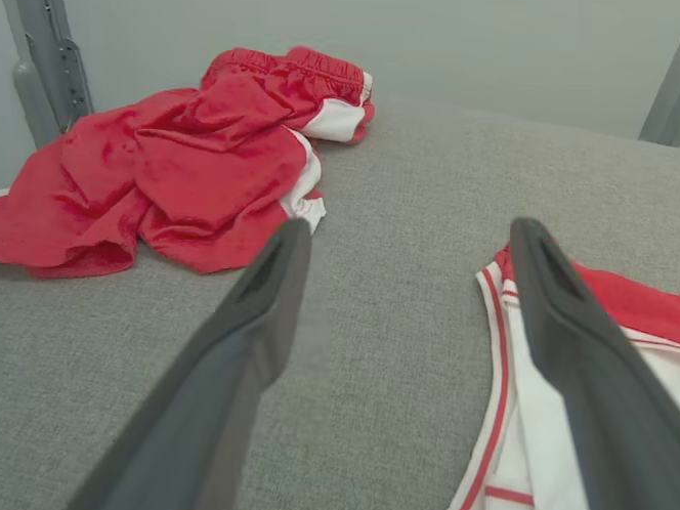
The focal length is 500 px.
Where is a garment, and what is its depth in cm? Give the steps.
Pixel: (187, 169)
Edge pixels: (10, 263), (369, 96)
Span in pixels = sqrt((369 - 10)**2 + (263 - 96)**2) = 396 px
Physical span ~ 26.5 cm
Distance from the camera = focal length * physical span / span in pixels = 500 * 26.5 / 396 = 33.5 cm
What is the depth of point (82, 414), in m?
0.214
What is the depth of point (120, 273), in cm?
27.3
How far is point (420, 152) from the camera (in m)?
0.408
